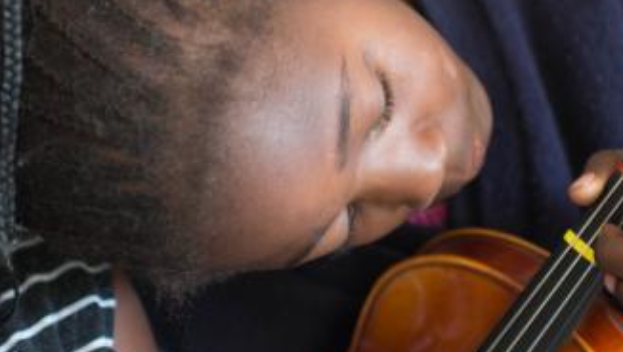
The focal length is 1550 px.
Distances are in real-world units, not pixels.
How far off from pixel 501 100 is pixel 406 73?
145 millimetres

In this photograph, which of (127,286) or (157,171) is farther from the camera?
(127,286)

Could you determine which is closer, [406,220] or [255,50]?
[255,50]

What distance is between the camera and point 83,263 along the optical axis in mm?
814

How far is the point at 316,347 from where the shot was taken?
0.91 m

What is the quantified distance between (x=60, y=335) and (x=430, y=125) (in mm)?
220

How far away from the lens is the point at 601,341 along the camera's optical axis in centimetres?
79

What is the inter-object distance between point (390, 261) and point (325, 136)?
18 centimetres

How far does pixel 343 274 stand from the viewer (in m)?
0.90

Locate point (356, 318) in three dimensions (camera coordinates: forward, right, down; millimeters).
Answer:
(902, 26, 82)

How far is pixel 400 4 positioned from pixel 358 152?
0.33 feet

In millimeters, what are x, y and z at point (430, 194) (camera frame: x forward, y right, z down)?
(787, 60, 9)

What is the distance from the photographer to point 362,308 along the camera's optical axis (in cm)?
89

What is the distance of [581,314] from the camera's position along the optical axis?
771 mm

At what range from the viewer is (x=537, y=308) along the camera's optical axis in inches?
30.2

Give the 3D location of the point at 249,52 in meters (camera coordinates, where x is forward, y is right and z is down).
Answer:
(0.71, -0.03, -0.06)

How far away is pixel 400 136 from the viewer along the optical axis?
0.76 meters

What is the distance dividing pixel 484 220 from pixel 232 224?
0.23 m

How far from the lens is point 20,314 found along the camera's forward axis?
2.62 feet

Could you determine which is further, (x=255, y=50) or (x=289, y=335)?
(x=289, y=335)

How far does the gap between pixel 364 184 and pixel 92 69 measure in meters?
0.15
